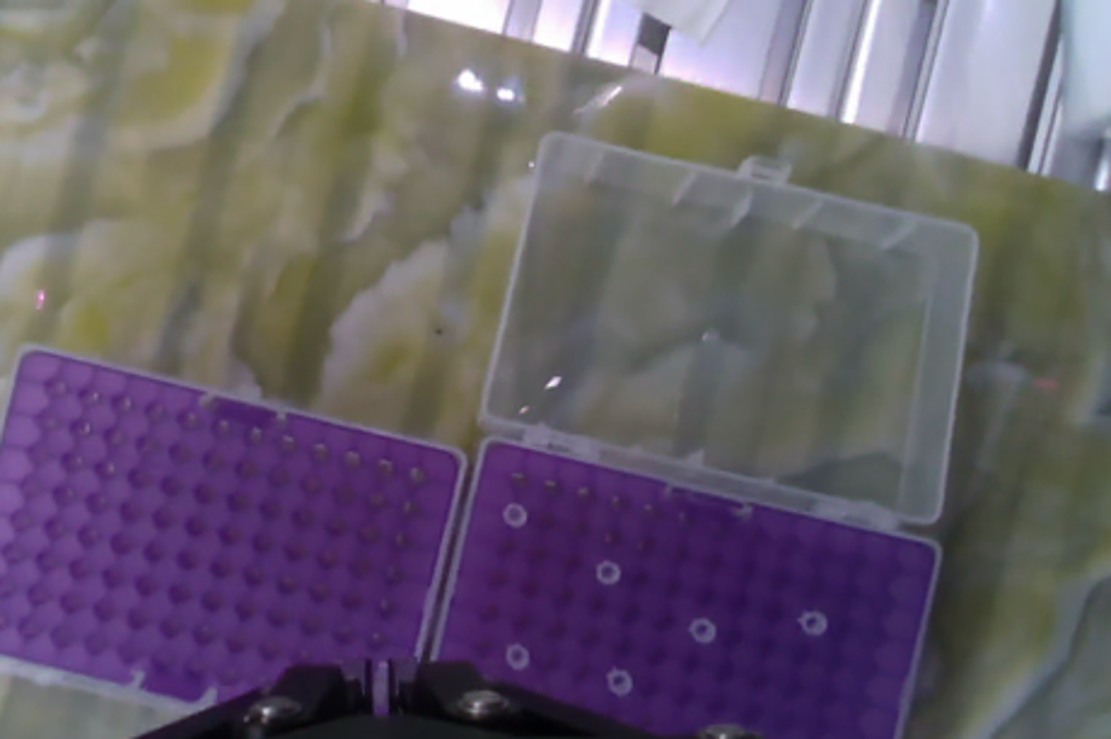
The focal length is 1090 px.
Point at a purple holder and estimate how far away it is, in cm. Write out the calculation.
Pixel: (694, 612)
Opposite edges: (452, 587), (908, 694)
Size in pixels = √((908 - 452)² + (694 - 587)²) = 468 px
Real size ≈ 12.0 cm
Depth = focal length × real size / size in pixels = 1090 × 12.0 / 468 = 27.9 cm
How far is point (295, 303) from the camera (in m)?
0.332
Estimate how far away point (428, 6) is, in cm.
33.3
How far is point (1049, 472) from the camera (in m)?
0.329
